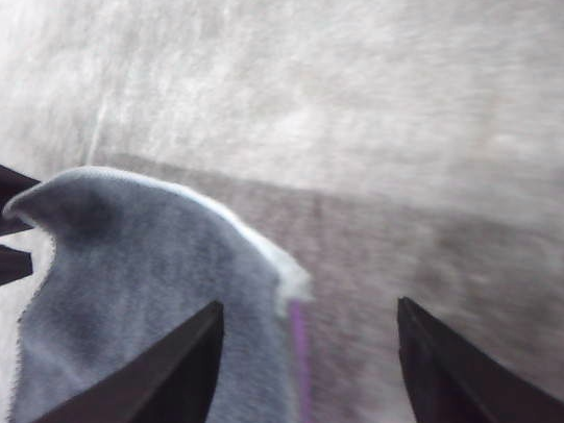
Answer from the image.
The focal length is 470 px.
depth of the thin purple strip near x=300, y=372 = 15.2 cm
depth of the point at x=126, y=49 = 27.2 cm
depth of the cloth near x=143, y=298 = 21.7 cm
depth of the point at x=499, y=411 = 7.3 cm
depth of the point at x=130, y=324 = 22.1 cm
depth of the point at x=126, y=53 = 27.1 cm
